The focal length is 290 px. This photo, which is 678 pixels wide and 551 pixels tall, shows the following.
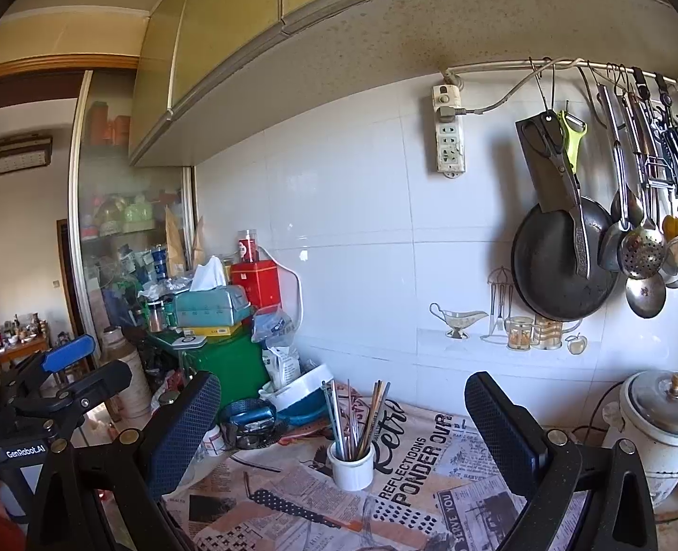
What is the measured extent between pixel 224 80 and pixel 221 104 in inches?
4.70

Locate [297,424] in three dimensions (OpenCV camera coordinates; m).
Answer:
(-0.112, 0.393, 0.698)

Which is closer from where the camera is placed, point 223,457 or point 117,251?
point 223,457

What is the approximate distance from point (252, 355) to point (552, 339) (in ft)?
2.42

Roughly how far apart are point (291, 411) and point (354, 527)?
369 mm

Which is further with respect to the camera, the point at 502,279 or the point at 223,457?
the point at 223,457

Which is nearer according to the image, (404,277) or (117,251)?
(404,277)

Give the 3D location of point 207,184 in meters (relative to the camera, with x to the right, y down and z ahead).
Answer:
(-0.516, -0.365, 1.030)

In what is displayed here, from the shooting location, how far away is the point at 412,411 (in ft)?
2.16

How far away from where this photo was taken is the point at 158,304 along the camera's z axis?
0.83 metres

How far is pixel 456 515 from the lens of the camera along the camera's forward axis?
1.199ft

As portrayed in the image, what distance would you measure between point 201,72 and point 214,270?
0.54 metres

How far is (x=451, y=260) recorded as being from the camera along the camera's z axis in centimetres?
58.8

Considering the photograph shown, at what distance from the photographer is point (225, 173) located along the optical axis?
955mm

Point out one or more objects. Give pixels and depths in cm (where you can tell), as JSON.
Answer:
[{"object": "white cup", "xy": [350, 468], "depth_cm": 45.6}, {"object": "green bin", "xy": [235, 364], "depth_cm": 70.4}, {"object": "newspaper-covered counter", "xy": [301, 529], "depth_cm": 37.8}, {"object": "rice cooker", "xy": [661, 421]}, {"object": "black pan", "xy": [557, 274], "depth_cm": 40.5}, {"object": "wall rail", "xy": [508, 68], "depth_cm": 39.4}]

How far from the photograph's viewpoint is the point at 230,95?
548 millimetres

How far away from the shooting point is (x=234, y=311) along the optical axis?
2.447 feet

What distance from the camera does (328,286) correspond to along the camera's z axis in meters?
0.78
